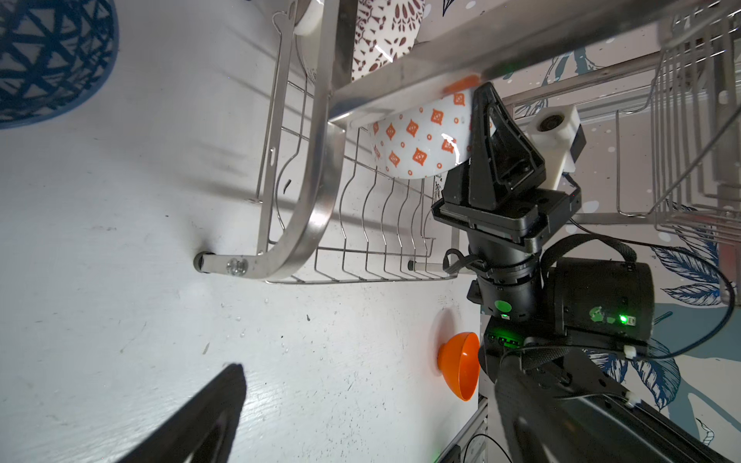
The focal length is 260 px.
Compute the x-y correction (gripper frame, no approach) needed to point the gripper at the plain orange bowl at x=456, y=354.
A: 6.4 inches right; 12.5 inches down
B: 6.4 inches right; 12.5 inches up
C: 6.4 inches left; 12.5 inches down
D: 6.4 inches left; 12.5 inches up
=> A: 6.4 inches right; 12.5 inches down
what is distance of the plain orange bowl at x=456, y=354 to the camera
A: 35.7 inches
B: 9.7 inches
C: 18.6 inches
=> C: 18.6 inches
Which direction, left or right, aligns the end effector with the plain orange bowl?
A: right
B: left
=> A: right
